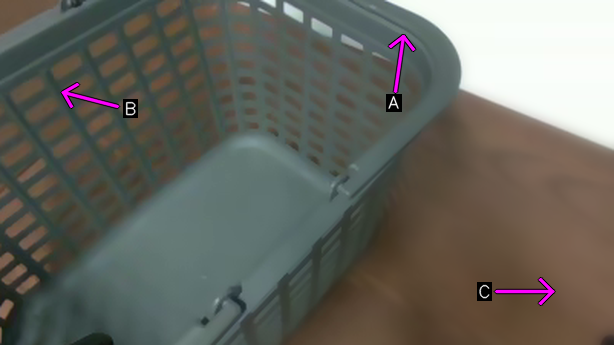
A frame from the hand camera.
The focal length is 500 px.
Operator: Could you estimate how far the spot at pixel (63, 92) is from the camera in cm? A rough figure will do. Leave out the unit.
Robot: 44
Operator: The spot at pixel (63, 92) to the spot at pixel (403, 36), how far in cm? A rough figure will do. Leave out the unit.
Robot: 29
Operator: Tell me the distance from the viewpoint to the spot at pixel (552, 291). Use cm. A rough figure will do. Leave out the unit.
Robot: 55
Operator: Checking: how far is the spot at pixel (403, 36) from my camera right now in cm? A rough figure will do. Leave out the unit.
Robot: 40
